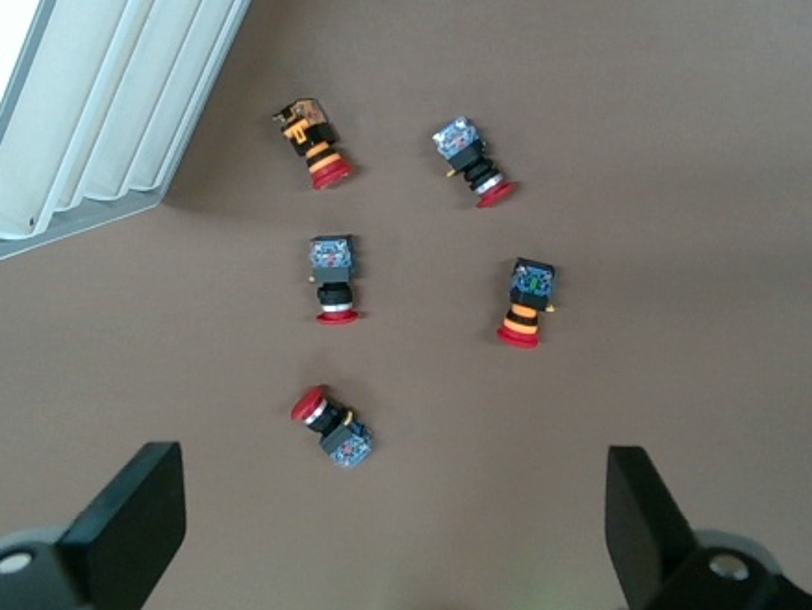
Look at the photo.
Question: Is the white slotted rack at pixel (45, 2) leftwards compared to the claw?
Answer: Yes.

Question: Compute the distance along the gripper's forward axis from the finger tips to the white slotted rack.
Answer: 20.3 cm.

